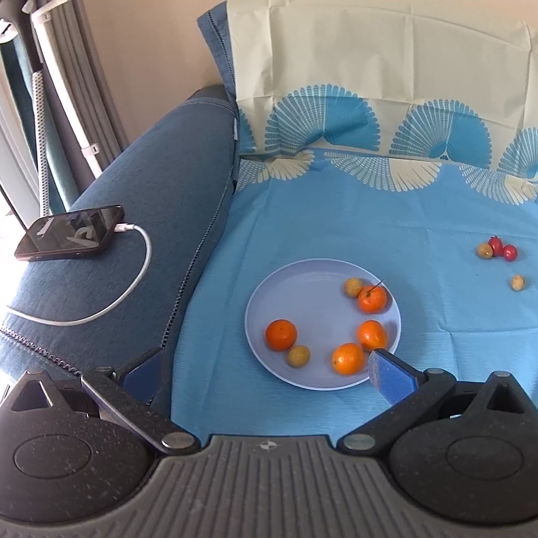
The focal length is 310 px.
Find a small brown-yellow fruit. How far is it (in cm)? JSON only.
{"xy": [299, 355], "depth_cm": 35.1}
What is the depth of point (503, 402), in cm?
7.2
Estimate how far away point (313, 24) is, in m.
0.483
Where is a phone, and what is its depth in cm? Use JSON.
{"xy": [75, 234], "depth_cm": 30.5}
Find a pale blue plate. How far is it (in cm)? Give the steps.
Location: (303, 292)
Edges: (244, 324), (400, 324)
Apparent span = 400 - 244 = 156 px
True span: about 19.9 cm
Depth = focal length * true span / apparent span = 310 * 19.9 / 156 = 39.5 cm
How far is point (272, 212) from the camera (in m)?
0.556
